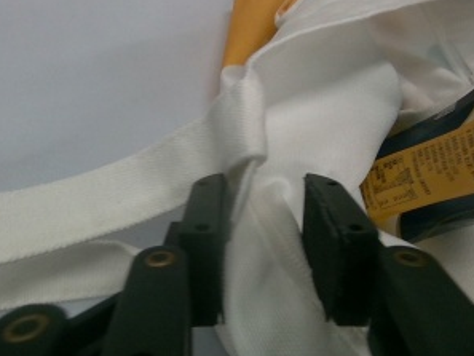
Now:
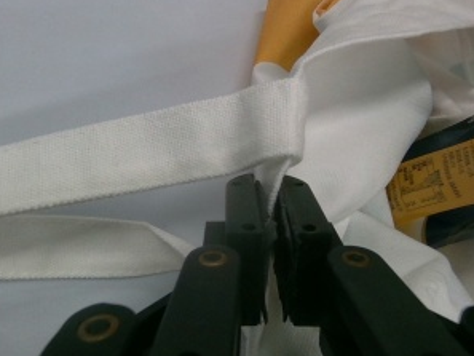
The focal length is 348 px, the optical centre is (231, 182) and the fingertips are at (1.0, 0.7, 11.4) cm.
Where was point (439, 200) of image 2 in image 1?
[411, 198]
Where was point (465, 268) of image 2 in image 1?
[444, 261]
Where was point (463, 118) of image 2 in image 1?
[431, 114]
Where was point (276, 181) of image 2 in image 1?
[242, 182]
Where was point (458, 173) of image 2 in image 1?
[427, 170]
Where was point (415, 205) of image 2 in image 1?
[388, 203]
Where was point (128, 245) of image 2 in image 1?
[99, 262]
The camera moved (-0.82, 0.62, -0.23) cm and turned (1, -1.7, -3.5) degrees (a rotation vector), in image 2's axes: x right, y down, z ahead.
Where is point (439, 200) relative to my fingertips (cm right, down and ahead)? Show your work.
In image 1: (411, 198)
Lens distortion: small
With the camera's turn undone = (411, 198) rotated by (-1, 1.7, 3.5) degrees = (423, 216)
Parallax in x = 423 - 439 = -16 px
Pixels from centre = 423 - 231 = 192 px
Depth = (focal length × move right - pixels from centre × move ahead) / parallax = (348 × (-0.82) - 192 × (-0.23)) / (-16) = (-285.36 - (-44.16)) / (-16) = -241.2 / (-16) = 15.1 cm
Right of the camera = (x - centre x) × depth / focal length = (439 - 231) × 15.1 / 348 = 9.0 cm
Down from the camera = (y - centre y) × depth / focal length = (200 - 182) × 15.1 / 348 = 0.8 cm
Offset = (right, down, depth) - fingertips = (9.0, 0.8, 15.1) - (1.0, 0.7, 11.4) = (8.0, 0.1, 3.7) cm
Would the fingertips close on that exact spot? no
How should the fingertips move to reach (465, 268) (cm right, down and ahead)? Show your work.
In image 1: (444, 261)
Lens distortion: small
With the camera's turn undone = (444, 261) rotated by (-1, 1.7, 3.5) degrees = (454, 282)
Parallax in y = 282 - 268 = 14 px
Pixels from centre = 282 - 182 = 100 px
Depth = (focal length × move down - pixels from centre × move ahead) / parallax = (348 × 0.62 - 100 × (-0.23)) / 14 = (215.76 - (-23)) / 14 = 238.76 / 14 = 17.1 cm
Right of the camera = (x - centre x) × depth / focal length = (465 - 231) × 17.1 / 348 = 11.5 cm
Down from the camera = (y - centre y) × depth / focal length = (268 - 182) × 17.1 / 348 = 4.2 cm
Offset = (right, down, depth) - fingertips = (11.5, 4.2, 17.1) - (1.0, 0.7, 11.4) = (10.5, 3.5, 5.7) cm
Would the fingertips close on that exact spot? no
